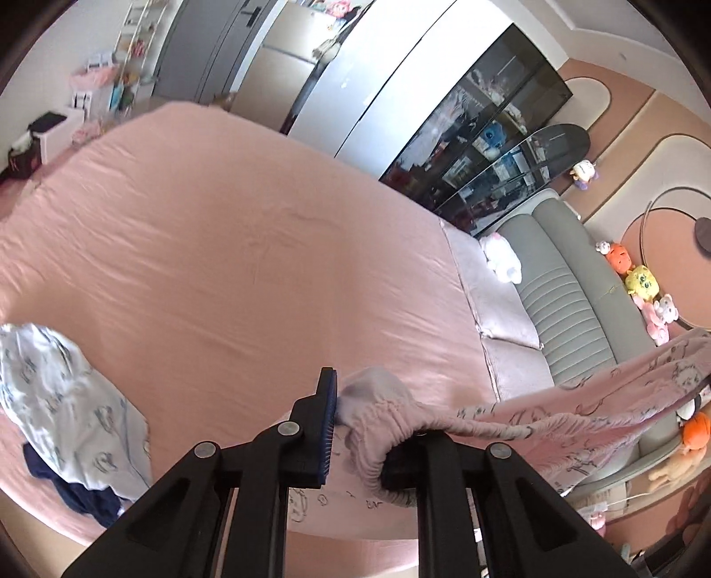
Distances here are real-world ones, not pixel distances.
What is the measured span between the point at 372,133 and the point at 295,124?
542 mm

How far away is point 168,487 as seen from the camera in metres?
0.049

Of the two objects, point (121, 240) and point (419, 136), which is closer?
point (121, 240)

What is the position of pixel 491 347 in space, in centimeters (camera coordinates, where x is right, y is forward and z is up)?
(47.7, 85.5, -14.4)

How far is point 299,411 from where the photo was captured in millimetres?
89

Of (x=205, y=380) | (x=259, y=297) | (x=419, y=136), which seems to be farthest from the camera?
(x=419, y=136)

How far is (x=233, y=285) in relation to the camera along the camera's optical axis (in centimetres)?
48.6

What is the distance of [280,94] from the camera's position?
143.8 centimetres

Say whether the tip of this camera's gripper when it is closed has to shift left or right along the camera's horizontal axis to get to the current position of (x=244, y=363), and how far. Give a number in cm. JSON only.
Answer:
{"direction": "left", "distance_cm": 17.3}

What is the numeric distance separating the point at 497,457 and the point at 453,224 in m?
2.357

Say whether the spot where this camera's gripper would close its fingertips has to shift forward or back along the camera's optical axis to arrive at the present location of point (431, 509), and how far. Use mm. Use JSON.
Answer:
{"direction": "back", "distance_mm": 79}

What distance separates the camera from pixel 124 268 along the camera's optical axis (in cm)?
39.5

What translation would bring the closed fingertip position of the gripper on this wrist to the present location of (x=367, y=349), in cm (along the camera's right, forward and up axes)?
(3.4, 44.9, -5.7)

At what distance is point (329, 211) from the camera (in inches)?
31.42

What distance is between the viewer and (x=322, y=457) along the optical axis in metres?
0.071

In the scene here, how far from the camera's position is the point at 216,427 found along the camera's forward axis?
34.4 centimetres

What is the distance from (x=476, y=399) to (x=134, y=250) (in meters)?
0.907

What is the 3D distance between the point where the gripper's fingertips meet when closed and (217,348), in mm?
355

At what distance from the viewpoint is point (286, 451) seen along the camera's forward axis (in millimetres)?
72

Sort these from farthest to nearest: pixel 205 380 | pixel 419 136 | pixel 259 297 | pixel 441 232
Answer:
1. pixel 419 136
2. pixel 441 232
3. pixel 259 297
4. pixel 205 380

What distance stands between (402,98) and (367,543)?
206.4 cm

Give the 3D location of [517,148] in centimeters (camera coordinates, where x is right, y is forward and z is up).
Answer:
(127.1, 158.2, 119.7)

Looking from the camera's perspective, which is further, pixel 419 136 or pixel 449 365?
pixel 419 136

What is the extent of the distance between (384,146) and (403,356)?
1.640 m

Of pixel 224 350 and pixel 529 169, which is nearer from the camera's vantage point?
pixel 224 350

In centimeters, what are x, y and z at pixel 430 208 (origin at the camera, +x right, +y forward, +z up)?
(65.0, 212.0, 80.1)

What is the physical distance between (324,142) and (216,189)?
4.573 ft
